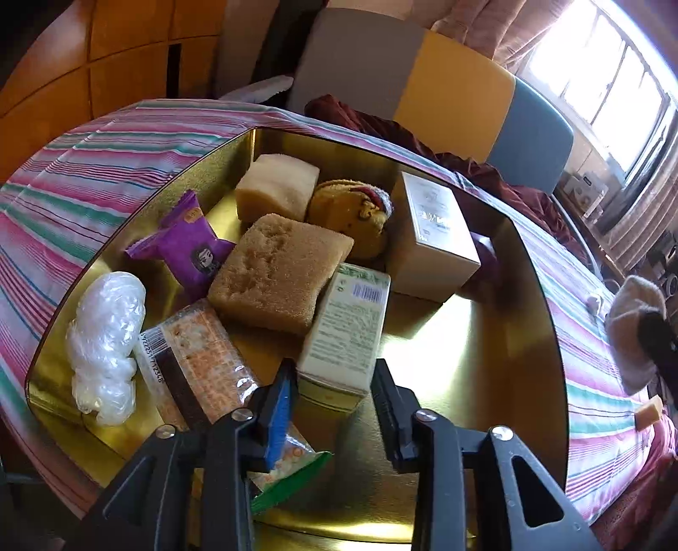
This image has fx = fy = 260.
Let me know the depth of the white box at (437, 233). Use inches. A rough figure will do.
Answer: 6 inches
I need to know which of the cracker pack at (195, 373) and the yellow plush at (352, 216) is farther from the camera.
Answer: The yellow plush
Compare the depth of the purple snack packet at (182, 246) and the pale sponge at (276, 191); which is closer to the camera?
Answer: The purple snack packet
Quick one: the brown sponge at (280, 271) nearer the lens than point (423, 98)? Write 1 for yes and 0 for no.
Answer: 1
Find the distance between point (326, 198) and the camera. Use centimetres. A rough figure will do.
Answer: 17 centimetres
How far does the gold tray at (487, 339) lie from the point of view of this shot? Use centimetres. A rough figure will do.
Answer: 18 centimetres
